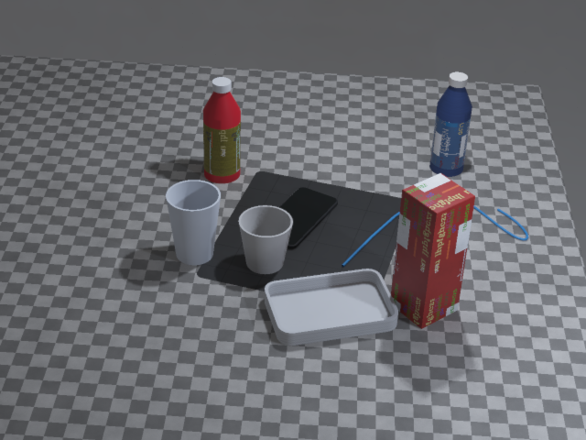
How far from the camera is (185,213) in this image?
1631 millimetres

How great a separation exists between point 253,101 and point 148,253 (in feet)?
1.616

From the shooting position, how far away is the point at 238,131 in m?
1.841

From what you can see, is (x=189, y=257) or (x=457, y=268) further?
(x=189, y=257)

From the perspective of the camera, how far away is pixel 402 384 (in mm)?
1508

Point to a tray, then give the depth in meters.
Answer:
[330,306], 1.629 meters

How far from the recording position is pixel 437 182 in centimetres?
153.9

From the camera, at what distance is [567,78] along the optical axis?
12.422ft

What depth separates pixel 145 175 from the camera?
6.209 feet

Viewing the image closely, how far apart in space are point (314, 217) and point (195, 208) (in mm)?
201

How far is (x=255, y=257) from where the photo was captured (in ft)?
5.470

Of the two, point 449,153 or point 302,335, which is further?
point 449,153

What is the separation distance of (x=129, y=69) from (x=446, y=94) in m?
0.668

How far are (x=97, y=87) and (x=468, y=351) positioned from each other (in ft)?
3.074

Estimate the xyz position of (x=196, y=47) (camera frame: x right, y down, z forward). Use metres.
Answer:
(-0.333, -0.595, 3.881)

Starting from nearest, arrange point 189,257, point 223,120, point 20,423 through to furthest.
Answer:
1. point 20,423
2. point 189,257
3. point 223,120

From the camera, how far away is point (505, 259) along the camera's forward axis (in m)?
1.737

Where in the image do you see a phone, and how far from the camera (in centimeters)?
(307, 213), 180.5 centimeters

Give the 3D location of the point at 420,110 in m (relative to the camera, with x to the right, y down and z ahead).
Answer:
(0.238, -0.204, 2.097)
